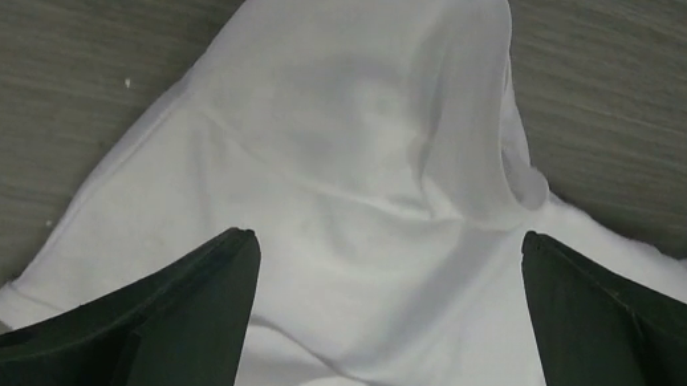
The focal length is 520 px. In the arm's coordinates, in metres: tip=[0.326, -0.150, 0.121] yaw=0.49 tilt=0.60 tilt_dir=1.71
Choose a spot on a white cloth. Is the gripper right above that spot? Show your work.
White cloth: at (344, 125)
Where the gripper would land: (342, 149)
Error right in the picture ≈ 0.001 m
Error up in the picture ≈ 0.012 m
Picture right, in the arm's axes = (cos(yaw), sin(yaw)) = (cos(0.49), sin(0.49)) = (0.882, 0.471)
Picture up, in the arm's axes = (-sin(yaw), cos(yaw)) = (-0.471, 0.882)
Move = error right · picture right + error up · picture up = 0.001 · (0.882, 0.471) + 0.012 · (-0.471, 0.882) = (-0.005, 0.011) m
New position = tip + move = (0.326, -0.150) + (-0.005, 0.011) = (0.321, -0.139) m
Length of the move = √((-0.005)² + 0.011²) = 0.012 m
Lined up (within 0.02 m)? 0.012 < 0.02, so yes
